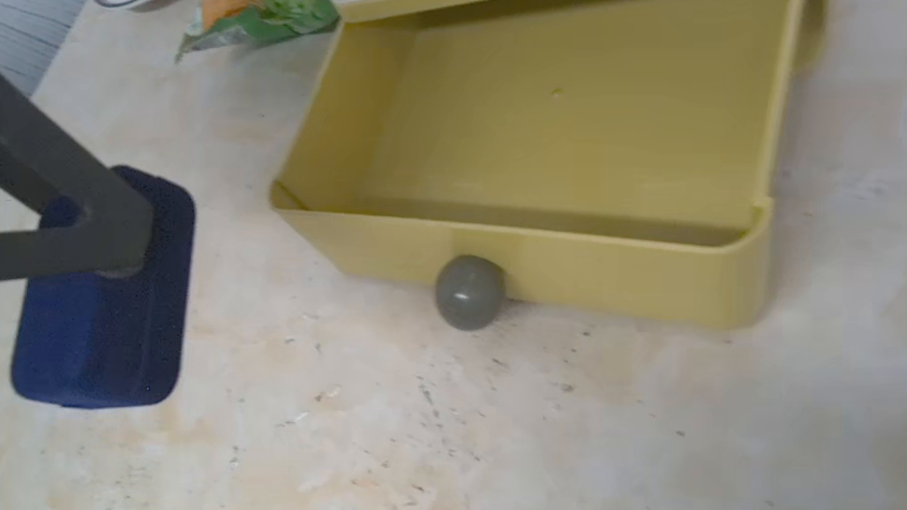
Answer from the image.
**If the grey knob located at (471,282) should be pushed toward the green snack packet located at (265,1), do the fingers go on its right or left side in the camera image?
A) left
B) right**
B

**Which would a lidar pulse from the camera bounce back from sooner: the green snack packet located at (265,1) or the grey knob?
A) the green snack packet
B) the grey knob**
B

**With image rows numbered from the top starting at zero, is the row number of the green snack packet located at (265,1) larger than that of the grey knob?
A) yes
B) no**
B

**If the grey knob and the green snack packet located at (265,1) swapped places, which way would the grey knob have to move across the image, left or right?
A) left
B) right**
A

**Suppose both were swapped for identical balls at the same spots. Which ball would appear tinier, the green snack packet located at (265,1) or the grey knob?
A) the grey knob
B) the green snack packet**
B

